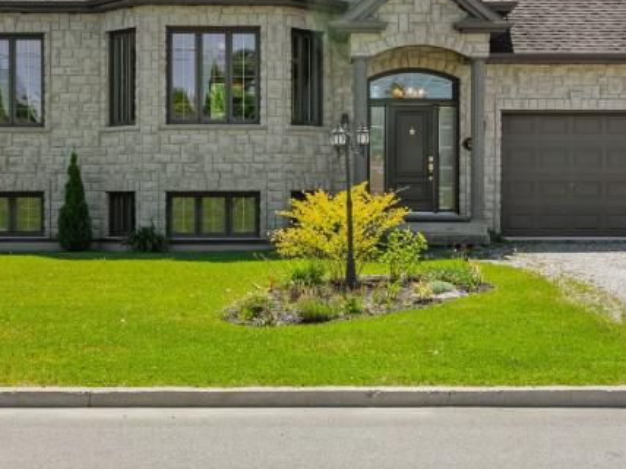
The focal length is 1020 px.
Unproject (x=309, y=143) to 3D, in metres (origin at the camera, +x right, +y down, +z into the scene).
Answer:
(-0.07, -1.71, 18.99)

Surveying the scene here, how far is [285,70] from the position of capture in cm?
1863

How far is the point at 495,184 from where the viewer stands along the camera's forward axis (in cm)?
2001

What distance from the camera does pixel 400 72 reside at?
64.4 feet

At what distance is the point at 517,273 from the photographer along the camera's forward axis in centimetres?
1471

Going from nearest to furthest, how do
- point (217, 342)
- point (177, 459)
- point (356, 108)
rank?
1. point (177, 459)
2. point (217, 342)
3. point (356, 108)

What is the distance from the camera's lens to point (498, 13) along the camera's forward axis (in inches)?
748

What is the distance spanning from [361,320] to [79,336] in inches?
117

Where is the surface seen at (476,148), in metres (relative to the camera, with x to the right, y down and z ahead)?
(2.99, -1.59, 18.55)

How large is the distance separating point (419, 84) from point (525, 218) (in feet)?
11.3

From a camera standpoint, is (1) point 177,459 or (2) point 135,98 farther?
(2) point 135,98

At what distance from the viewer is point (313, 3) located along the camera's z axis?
18716 mm

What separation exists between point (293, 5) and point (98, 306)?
28.0ft

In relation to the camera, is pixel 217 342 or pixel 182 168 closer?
pixel 217 342

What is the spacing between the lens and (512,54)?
19.4m

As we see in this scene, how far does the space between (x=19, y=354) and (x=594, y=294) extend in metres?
6.94

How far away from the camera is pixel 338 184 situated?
19.3m

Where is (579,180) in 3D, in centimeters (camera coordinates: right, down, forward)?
(533, -109, 2029)

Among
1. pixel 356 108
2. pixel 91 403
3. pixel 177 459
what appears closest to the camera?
pixel 177 459

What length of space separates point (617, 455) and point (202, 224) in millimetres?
12999

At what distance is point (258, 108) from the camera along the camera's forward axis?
18.7 m

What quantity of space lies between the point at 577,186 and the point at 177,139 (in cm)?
799
